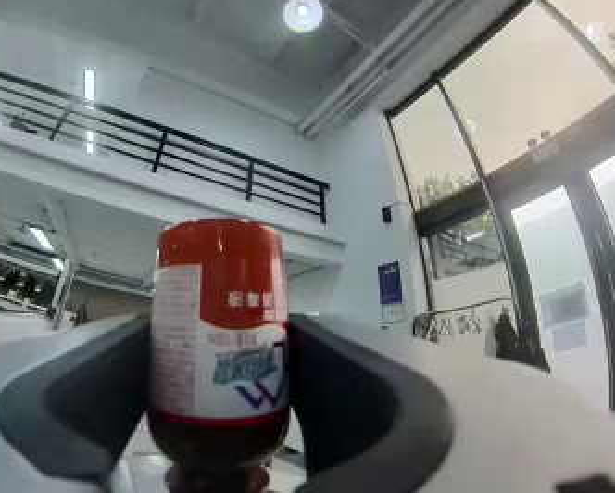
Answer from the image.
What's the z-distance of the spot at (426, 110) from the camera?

about 361.7 cm

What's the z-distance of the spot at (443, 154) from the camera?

about 338.7 cm

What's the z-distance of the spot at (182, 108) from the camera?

about 338.9 cm

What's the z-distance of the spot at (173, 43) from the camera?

about 337.4 cm

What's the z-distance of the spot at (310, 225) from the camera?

about 378.6 cm

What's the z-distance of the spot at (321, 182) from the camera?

about 451.3 cm

